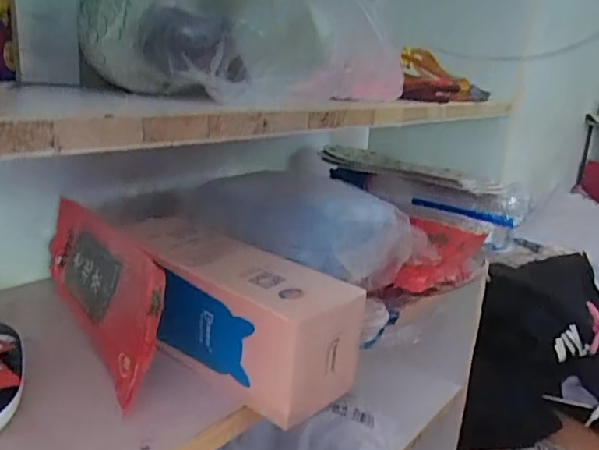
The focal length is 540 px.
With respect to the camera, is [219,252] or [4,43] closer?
[4,43]

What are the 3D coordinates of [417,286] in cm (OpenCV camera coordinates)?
(10.8, 5.7, 50.3)

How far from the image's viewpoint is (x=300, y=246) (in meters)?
0.46

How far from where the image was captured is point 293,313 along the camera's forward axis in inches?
13.69

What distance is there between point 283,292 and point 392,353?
48.1 cm

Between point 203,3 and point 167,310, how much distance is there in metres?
0.23

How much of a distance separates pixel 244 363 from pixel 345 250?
0.410ft

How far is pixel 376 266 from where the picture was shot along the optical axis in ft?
1.44

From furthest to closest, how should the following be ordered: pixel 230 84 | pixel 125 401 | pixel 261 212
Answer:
pixel 261 212 > pixel 125 401 > pixel 230 84

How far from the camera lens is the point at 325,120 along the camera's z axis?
37.2 centimetres

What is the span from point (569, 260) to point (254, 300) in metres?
1.53

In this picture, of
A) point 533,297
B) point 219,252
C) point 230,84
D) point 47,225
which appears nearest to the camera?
point 230,84

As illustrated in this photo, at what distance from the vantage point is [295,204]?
46.2 centimetres

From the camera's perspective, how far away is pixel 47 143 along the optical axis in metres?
0.22

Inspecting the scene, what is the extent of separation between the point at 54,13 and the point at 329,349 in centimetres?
32.6

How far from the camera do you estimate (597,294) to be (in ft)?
5.08

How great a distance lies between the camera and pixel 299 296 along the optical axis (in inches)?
14.64

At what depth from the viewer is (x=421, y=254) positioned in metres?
0.50

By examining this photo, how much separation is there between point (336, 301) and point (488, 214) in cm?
33.6

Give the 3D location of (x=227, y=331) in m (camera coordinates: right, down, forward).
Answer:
(-0.050, 0.074, 0.376)

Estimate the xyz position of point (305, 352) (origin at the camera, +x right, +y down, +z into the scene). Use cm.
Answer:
(0.4, 8.1, 34.9)

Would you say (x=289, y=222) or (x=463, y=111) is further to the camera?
(x=463, y=111)

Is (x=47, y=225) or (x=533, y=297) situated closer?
(x=47, y=225)
